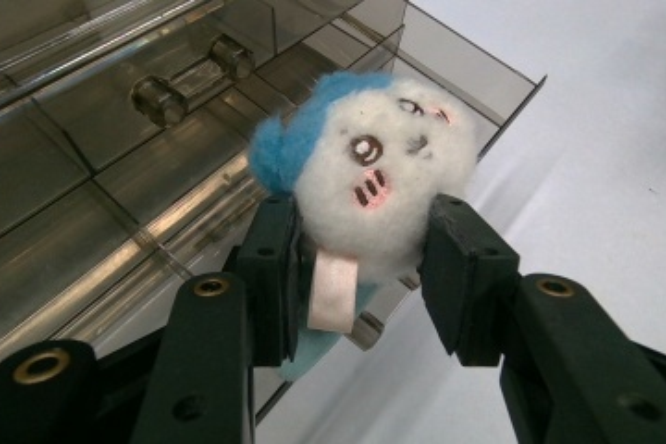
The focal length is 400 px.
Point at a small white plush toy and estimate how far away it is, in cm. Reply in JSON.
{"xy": [370, 150], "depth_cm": 8.3}
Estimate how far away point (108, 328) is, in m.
0.160
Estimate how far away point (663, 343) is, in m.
0.174
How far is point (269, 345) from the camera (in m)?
0.077
